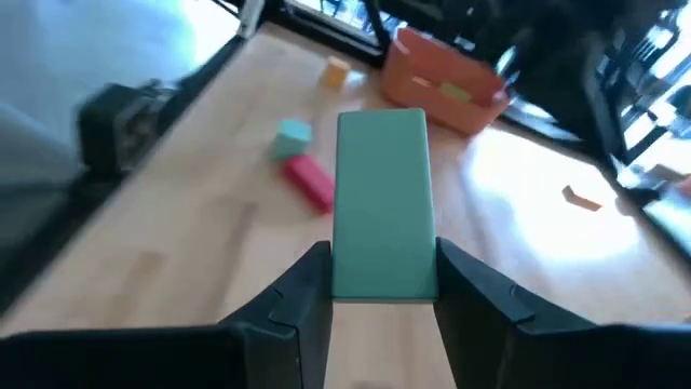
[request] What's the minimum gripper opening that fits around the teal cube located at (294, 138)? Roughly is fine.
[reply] 28 millimeters
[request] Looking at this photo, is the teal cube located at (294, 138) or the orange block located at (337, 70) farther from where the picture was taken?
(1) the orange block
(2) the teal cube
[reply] (1)
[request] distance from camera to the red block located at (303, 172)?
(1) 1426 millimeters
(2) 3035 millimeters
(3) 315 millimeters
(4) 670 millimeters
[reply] (3)
